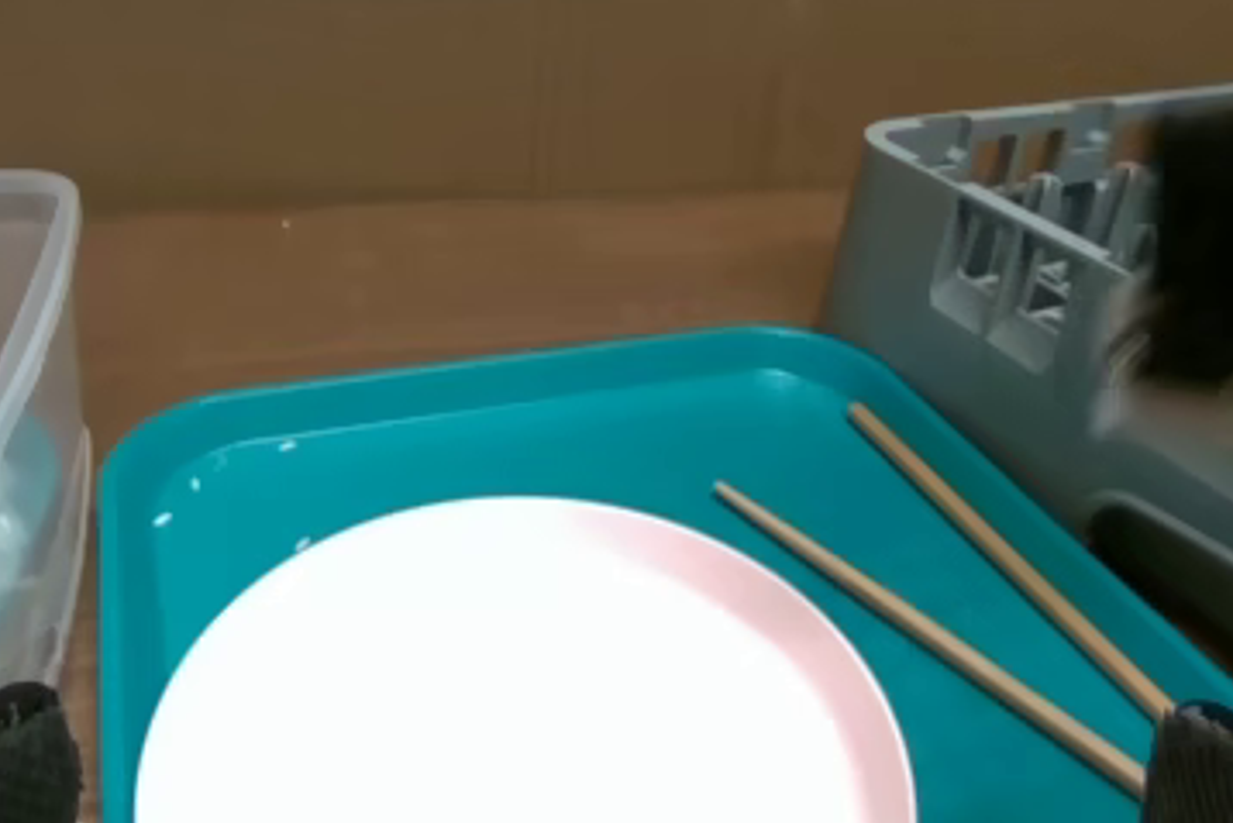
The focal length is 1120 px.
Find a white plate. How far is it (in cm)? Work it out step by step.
Pixel: (525, 745)
Opposite edges: (149, 733), (897, 733)
Size in the image = 897 − 149 = 748 px
Real size ≈ 18.6 cm
Depth = focal length × real size / size in the image = 1120 × 18.6 / 748 = 27.9 cm
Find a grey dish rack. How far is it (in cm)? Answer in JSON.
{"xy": [976, 280], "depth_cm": 43.0}
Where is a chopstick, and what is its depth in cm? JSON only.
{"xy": [855, 583], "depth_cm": 36.1}
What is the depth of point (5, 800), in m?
0.09
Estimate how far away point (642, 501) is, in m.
0.40
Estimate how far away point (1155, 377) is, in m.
0.17
